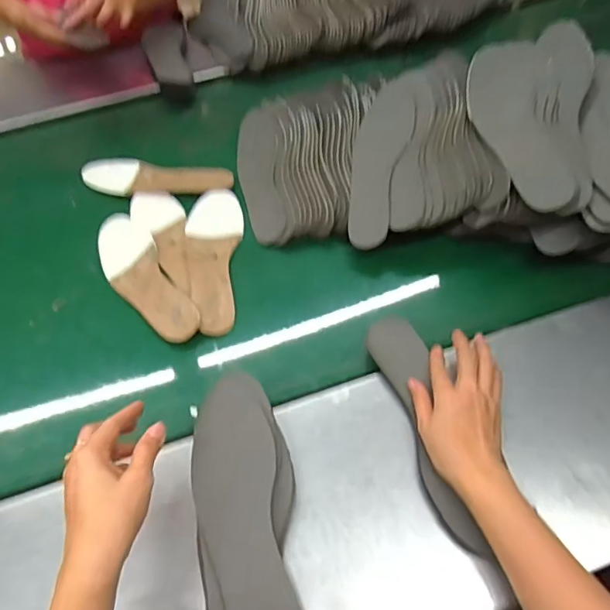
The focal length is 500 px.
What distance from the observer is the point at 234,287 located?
0.68 metres

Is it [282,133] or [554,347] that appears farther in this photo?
[282,133]

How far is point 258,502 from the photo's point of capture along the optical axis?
465mm

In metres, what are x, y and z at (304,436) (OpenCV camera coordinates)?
(0.000, 0.139, 0.526)

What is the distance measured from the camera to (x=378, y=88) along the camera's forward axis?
75.8 centimetres

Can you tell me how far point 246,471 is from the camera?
47.4 centimetres

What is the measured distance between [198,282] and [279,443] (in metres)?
0.27

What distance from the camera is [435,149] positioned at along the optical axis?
0.68 meters

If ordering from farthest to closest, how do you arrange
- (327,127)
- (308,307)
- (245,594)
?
(327,127) → (308,307) → (245,594)

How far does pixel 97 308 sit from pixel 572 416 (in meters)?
0.59

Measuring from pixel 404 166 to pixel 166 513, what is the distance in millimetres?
519

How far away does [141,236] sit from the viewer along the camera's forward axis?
734 millimetres

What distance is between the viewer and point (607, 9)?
1091 millimetres

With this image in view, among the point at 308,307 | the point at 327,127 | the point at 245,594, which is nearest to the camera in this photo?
the point at 245,594

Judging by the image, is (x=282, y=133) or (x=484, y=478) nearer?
(x=484, y=478)

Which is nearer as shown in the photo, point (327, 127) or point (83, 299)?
point (83, 299)

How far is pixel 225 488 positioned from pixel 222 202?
44.7 cm

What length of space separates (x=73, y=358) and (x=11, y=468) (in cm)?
13.8

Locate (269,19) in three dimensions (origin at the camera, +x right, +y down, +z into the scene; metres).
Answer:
(-0.069, -0.559, 0.978)

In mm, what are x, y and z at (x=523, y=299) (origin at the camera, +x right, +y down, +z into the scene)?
(270, -7, 617)

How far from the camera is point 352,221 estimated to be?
2.236 ft

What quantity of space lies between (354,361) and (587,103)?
43.9 centimetres

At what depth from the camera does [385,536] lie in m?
0.47
